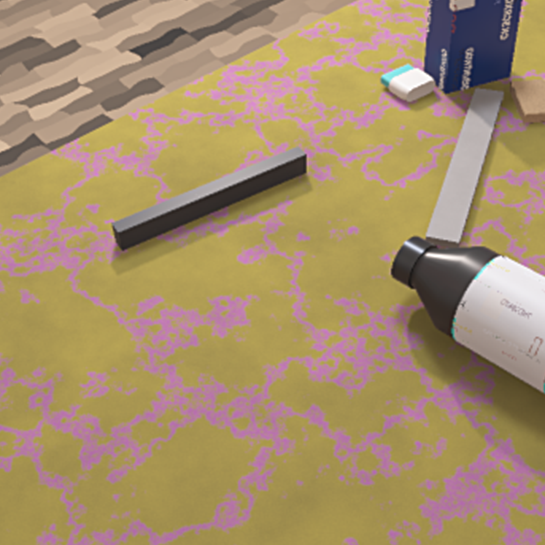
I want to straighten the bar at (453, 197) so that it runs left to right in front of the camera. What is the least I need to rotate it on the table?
~71 degrees
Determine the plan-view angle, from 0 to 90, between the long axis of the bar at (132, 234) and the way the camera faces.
~61 degrees
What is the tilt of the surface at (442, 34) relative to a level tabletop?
~90 degrees
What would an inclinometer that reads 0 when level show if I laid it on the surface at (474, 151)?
~0 degrees
